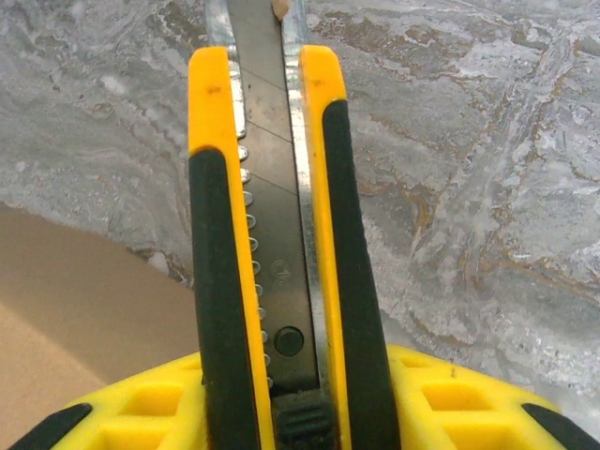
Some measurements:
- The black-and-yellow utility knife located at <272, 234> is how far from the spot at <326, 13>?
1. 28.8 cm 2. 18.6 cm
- 1
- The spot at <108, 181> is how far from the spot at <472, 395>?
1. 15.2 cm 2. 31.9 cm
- 2
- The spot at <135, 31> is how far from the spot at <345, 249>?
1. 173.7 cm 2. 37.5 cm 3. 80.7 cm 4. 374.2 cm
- 2
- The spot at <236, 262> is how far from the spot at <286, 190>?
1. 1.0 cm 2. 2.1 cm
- 2
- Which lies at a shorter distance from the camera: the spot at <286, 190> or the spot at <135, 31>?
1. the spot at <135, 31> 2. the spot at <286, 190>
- 2
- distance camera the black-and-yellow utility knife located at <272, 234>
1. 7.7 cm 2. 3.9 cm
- 1
